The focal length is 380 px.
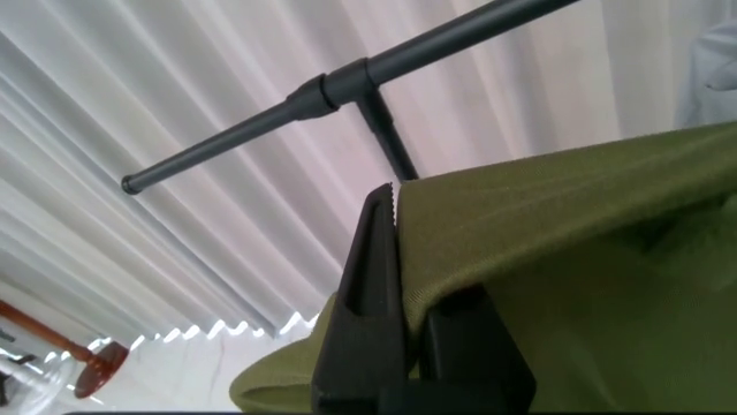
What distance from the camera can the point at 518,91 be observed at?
98.7 centimetres

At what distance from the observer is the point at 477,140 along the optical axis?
3.700 feet

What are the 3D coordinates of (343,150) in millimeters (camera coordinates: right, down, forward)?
(-73, -186, 1211)

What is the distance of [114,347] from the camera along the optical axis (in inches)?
97.51

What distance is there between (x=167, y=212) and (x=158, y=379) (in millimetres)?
1172

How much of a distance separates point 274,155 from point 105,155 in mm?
636

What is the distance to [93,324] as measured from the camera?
2.30 metres

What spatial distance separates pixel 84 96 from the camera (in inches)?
47.13

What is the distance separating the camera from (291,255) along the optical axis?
1.54 metres

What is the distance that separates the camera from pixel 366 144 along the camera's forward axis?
45.28 inches

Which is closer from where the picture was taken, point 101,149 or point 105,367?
point 101,149

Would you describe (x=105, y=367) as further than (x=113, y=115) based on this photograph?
Yes

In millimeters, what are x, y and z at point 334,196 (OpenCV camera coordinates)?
(-115, -43, 1368)

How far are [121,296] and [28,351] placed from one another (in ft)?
3.35

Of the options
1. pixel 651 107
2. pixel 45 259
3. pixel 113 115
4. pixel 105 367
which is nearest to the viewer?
pixel 651 107

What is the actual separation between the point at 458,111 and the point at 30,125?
4.739 ft

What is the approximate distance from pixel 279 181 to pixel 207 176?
0.846ft

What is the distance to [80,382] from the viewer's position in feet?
7.48

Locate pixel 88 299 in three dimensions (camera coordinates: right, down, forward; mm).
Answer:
(-1555, 508, 2077)

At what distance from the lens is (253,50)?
1.03 metres

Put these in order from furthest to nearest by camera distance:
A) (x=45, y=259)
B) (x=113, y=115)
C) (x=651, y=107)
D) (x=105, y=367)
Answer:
(x=105, y=367) → (x=45, y=259) → (x=113, y=115) → (x=651, y=107)

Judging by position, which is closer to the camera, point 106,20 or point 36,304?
point 106,20

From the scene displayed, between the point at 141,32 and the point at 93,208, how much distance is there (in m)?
0.83
